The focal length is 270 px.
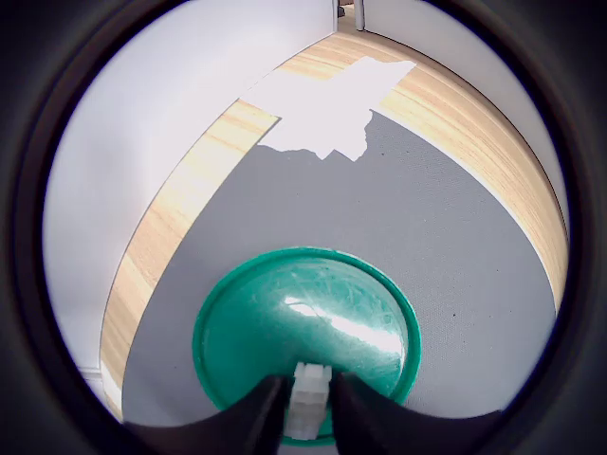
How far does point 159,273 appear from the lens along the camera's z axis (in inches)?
4.09

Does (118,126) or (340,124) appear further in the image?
(340,124)

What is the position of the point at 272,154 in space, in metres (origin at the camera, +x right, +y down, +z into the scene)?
(-0.015, -0.035, 0.113)

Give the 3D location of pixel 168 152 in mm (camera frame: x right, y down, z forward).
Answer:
(-66, -40, 104)

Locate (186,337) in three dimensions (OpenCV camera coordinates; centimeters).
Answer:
(-5.2, 4.4, 9.5)

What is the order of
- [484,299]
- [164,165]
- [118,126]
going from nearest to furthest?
[118,126] → [484,299] → [164,165]

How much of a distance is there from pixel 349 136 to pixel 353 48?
0.294 feet

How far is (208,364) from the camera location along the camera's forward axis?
0.288 feet

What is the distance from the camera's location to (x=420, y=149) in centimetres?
10.7

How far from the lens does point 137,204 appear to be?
4.03 inches

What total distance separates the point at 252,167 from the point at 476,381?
15.4 cm

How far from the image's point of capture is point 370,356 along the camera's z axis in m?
0.085

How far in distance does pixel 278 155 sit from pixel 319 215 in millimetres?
33

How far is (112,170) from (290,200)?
8.2cm

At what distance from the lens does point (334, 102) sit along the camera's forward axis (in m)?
0.118

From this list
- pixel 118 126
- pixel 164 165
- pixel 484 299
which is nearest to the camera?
pixel 118 126

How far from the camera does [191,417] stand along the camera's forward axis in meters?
0.083

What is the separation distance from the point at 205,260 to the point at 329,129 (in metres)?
0.079

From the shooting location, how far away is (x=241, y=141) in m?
0.116

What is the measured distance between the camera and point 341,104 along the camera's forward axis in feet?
0.384

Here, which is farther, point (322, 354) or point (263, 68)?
point (263, 68)

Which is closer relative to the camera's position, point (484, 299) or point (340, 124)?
point (484, 299)

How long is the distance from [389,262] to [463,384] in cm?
7.7
